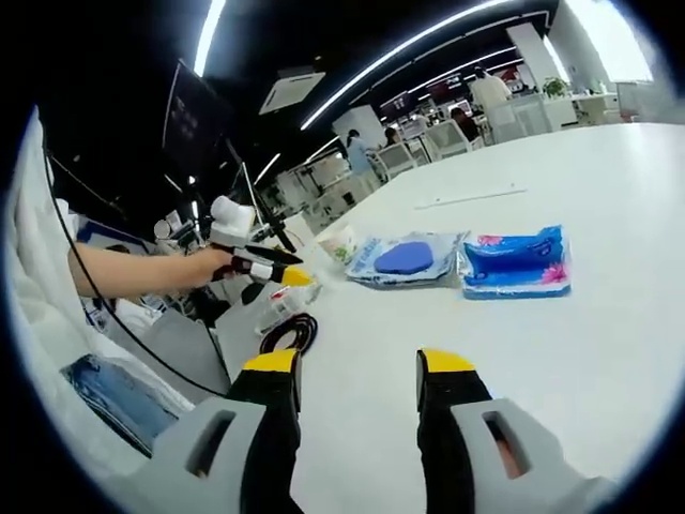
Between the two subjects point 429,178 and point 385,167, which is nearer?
point 429,178

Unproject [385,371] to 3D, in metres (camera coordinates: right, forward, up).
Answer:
(0.032, 0.201, -0.121)

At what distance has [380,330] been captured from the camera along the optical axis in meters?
0.26

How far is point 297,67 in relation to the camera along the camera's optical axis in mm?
2436

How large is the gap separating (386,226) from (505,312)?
16.18 inches

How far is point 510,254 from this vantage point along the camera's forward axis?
208 mm

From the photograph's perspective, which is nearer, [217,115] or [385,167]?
[217,115]

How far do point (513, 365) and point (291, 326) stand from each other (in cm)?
32.8

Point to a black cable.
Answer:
[289,333]

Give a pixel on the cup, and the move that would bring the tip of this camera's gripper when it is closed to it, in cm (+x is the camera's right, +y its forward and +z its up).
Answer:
[340, 244], offset (-3.7, 29.8, 6.6)

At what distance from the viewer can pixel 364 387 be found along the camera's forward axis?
0.19m

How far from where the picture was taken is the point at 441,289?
26.4 centimetres

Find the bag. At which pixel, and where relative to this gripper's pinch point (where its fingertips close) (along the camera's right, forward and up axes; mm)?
(405, 258), offset (70, 226, 42)

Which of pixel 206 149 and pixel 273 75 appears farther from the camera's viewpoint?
pixel 273 75

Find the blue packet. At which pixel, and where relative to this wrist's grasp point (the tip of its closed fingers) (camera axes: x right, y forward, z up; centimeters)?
(517, 263), offset (17.1, 7.6, 4.0)

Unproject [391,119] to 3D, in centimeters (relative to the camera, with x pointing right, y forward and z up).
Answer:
(63.2, 336.3, 223.7)

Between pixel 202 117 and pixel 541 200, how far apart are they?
96.1 centimetres

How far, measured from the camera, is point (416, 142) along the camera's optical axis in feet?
11.16

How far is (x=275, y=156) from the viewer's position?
490.0cm

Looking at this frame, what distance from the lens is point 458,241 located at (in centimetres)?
30.0

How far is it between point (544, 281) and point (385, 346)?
18.8cm
